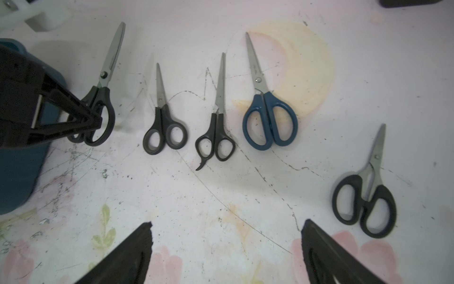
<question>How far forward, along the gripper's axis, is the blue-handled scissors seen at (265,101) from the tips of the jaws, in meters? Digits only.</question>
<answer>0.14</answer>
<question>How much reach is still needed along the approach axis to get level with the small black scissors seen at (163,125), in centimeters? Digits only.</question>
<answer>15</answer>
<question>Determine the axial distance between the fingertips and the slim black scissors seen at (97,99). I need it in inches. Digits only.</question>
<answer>6</answer>
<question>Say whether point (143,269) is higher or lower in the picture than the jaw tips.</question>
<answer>lower</answer>
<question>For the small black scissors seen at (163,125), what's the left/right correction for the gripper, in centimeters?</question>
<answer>left by 9</answer>
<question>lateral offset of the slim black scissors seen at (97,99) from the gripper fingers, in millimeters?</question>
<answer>left by 172</answer>
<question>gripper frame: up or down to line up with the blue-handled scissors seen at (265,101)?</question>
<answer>up</answer>
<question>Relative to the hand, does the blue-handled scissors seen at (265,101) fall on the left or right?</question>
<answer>right</answer>
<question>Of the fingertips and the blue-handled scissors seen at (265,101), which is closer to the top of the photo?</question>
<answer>the blue-handled scissors seen at (265,101)</answer>
